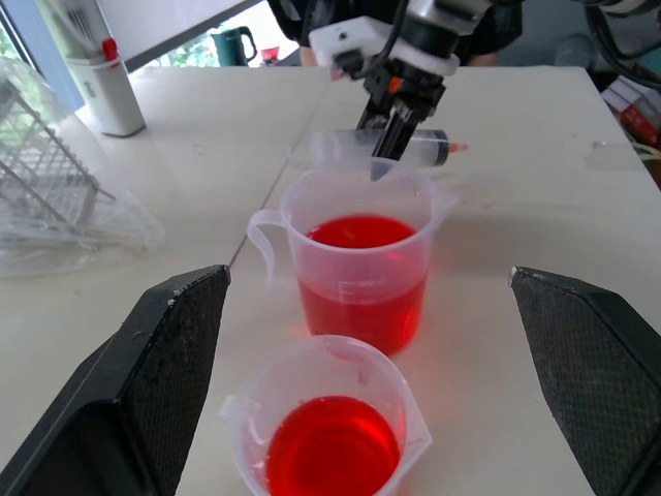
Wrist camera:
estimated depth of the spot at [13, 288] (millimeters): 345
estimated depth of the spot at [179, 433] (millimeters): 70
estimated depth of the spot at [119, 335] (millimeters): 64
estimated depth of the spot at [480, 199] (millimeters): 391
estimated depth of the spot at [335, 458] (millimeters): 207
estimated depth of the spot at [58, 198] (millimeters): 341
